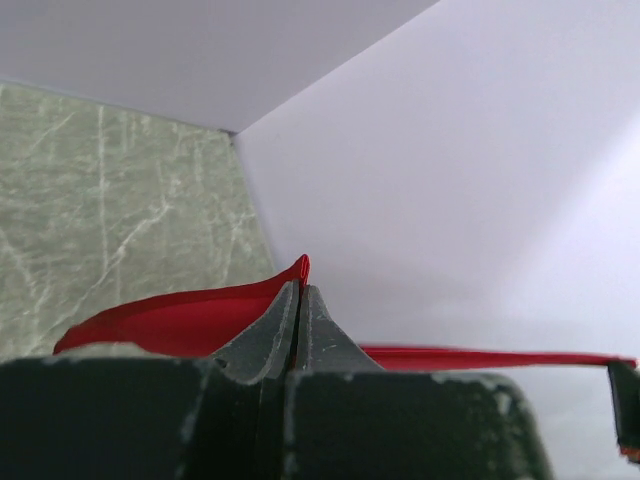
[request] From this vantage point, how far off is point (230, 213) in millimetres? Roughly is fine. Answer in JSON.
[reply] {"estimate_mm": 885}
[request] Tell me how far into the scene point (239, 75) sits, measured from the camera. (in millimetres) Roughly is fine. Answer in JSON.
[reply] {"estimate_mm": 771}
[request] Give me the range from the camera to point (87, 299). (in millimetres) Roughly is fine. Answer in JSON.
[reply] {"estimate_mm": 564}
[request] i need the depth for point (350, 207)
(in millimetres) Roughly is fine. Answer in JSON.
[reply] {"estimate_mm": 878}
